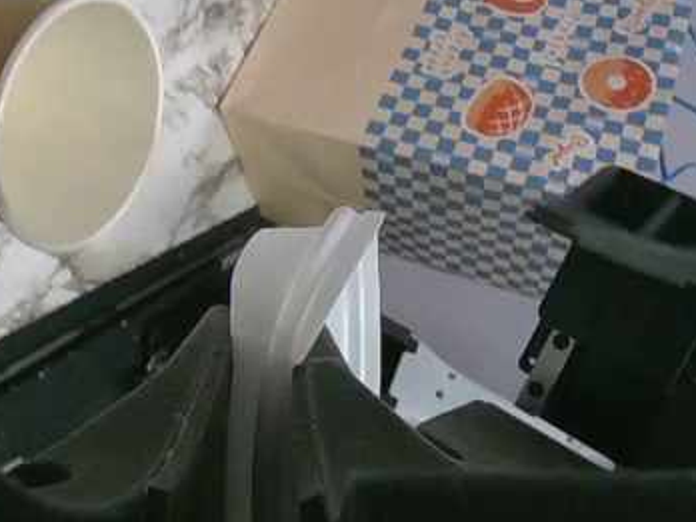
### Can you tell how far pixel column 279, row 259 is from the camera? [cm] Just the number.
14.2

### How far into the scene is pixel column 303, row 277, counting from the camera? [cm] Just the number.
13.5

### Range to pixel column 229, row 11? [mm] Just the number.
507

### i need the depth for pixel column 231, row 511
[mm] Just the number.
114

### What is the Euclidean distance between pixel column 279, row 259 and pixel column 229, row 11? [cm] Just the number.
40.6

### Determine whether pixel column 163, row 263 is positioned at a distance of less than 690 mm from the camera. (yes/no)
Yes

